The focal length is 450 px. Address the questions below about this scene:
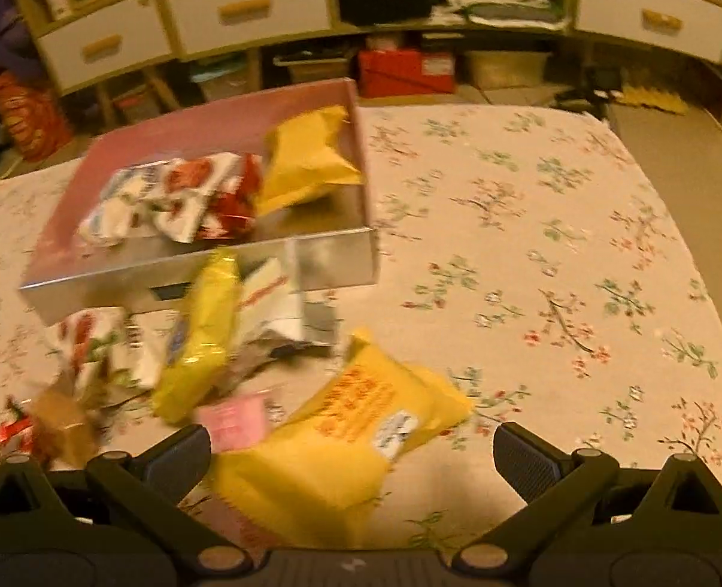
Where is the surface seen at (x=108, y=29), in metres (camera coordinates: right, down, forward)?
(-0.620, -0.676, 0.838)

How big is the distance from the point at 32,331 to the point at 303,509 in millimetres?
287

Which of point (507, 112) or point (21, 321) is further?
point (507, 112)

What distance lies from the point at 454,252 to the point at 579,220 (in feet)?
0.344

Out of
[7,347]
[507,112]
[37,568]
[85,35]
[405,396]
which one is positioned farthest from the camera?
[85,35]

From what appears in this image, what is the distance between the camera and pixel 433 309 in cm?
26.3

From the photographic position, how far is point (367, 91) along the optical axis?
1.039 m

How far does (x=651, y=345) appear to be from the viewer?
232 millimetres

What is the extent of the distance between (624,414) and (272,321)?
0.195 metres

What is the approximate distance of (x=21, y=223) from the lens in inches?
15.25

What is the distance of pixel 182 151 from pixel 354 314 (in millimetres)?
262

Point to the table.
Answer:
[564,252]

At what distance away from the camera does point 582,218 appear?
11.82 inches

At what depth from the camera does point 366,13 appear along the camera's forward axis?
2.833 ft

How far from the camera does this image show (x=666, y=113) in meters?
0.992

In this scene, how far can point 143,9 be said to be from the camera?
2.671ft

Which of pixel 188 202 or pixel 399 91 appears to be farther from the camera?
pixel 399 91

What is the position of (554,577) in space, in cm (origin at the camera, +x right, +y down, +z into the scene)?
(2.6, 3.7, 4.7)
